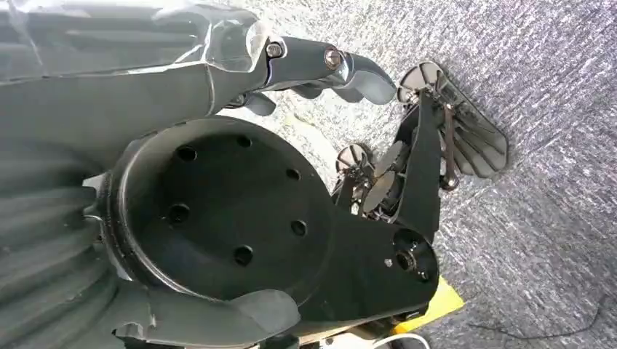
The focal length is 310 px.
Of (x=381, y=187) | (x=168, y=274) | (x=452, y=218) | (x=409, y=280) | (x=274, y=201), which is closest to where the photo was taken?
(x=168, y=274)

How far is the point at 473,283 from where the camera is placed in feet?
2.191

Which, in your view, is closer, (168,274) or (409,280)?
(168,274)

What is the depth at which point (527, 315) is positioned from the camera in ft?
2.011

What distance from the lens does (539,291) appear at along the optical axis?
58.6 centimetres

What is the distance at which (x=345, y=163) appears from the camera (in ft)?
2.587

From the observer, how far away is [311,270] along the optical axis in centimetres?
15.5

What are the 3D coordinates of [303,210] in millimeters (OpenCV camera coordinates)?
(-6, 19, 168)

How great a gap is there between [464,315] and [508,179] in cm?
34.1

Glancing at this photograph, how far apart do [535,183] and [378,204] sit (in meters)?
0.372

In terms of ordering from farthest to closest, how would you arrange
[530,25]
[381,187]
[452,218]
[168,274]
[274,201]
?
[452,218] > [530,25] > [381,187] > [274,201] > [168,274]

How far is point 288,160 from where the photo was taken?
0.182 m

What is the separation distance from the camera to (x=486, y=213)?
1.993 feet

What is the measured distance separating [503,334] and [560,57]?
0.552 metres

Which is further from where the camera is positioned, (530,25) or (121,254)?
(530,25)

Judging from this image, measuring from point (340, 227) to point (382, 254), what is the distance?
0.152 feet

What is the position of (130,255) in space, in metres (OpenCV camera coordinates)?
(-0.072, 0.032, 0.122)

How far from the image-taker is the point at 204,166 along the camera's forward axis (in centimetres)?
15.2

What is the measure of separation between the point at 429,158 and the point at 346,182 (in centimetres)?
33.2

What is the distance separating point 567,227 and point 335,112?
0.534 metres

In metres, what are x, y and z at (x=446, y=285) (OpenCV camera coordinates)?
(0.304, 0.251, 0.710)

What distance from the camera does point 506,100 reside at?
53.1cm

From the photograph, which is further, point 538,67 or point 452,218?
point 452,218
